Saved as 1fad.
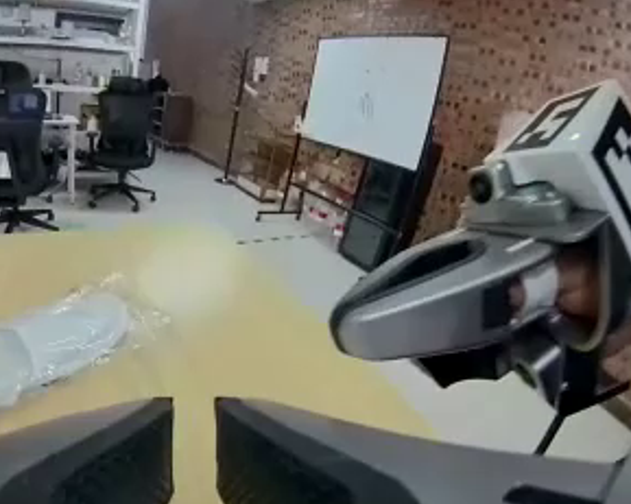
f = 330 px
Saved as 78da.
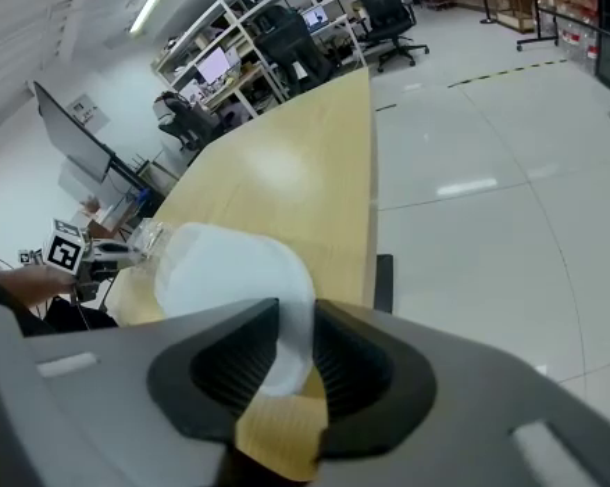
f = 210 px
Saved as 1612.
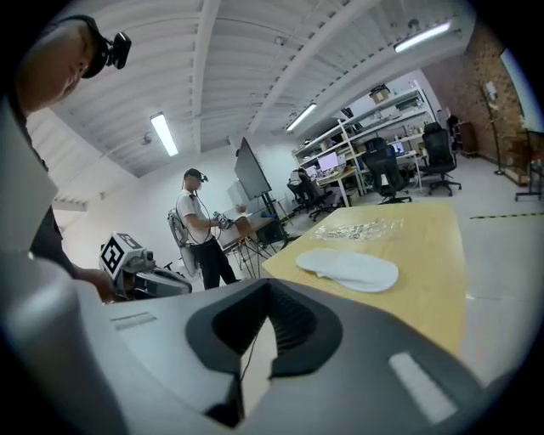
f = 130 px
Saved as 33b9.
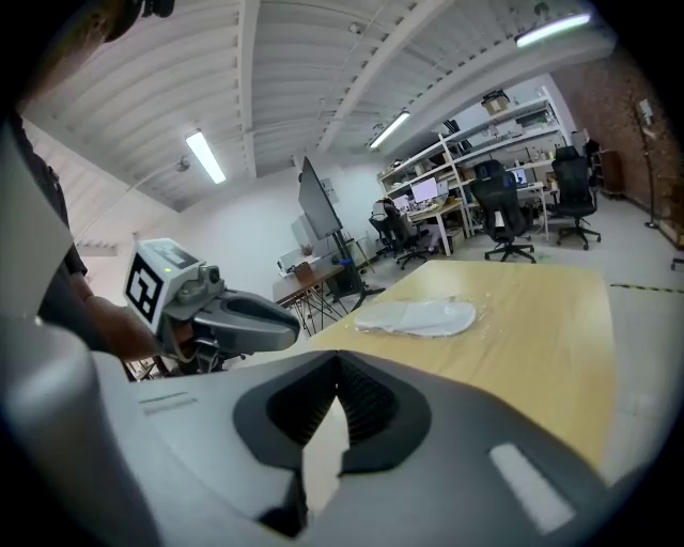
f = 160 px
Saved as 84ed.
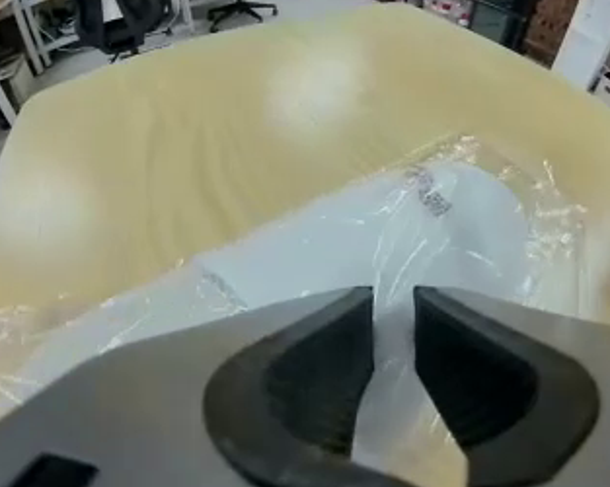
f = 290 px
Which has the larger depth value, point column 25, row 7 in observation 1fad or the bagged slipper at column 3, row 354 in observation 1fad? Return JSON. {"estimate": "point column 25, row 7 in observation 1fad"}
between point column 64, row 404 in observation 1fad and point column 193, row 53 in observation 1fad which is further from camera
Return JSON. {"estimate": "point column 193, row 53 in observation 1fad"}
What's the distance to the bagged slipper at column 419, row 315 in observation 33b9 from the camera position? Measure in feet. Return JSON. {"estimate_ft": 1.1}
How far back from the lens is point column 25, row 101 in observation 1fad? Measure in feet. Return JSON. {"estimate_ft": 3.7}
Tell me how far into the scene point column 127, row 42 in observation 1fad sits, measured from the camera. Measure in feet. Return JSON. {"estimate_ft": 7.6}
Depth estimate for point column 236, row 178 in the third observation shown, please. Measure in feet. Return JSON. {"estimate_ft": 10.9}
